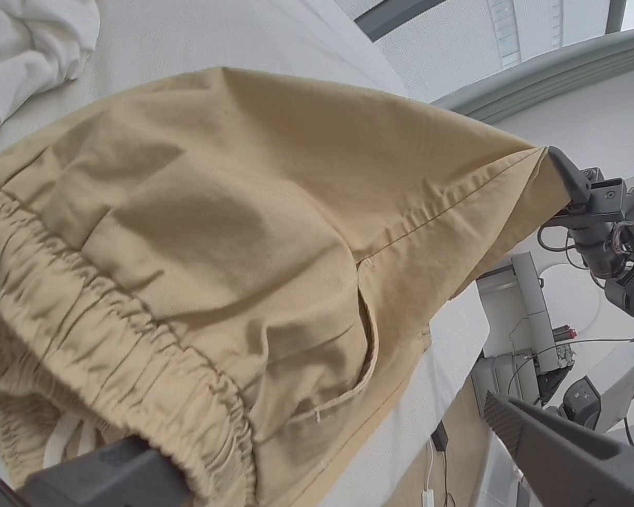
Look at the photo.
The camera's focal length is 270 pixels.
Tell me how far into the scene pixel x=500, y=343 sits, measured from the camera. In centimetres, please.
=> approximately 215.0cm
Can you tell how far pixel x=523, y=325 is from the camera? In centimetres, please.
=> approximately 201.4cm
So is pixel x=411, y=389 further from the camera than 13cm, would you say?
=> yes
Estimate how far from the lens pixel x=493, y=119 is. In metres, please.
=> approximately 1.608m
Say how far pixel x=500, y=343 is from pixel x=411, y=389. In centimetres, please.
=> approximately 255.3cm
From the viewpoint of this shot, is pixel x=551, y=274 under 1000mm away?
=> no
